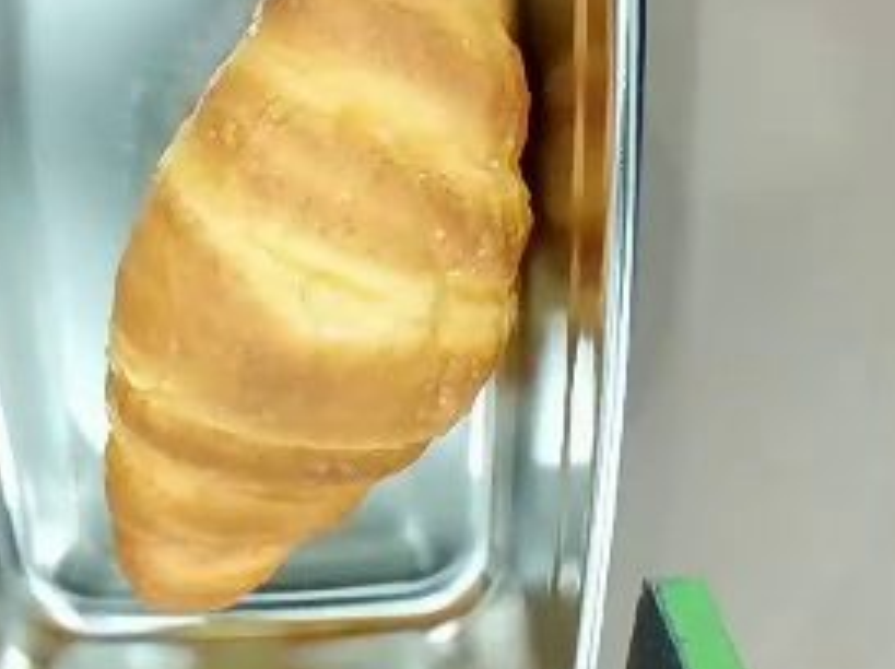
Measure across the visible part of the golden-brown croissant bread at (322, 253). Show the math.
Actual span ≈ 6.4 cm
Opposite edges: (155, 185), (510, 330)
Span in pixels = √((510 - 155)² + (330 - 185)²) = 383 px
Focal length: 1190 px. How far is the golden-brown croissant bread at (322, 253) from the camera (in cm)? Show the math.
Distance = focal length × actual span / span in pixels = 1190 × 6.4 / 383 = 19.9 cm
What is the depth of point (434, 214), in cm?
18.5
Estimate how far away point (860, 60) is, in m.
0.221
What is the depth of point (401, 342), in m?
0.187
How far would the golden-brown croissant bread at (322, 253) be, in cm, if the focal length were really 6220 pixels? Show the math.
Distance = focal length × actual span / span in pixels = 6220 × 6.4 / 383 = 103.9 cm
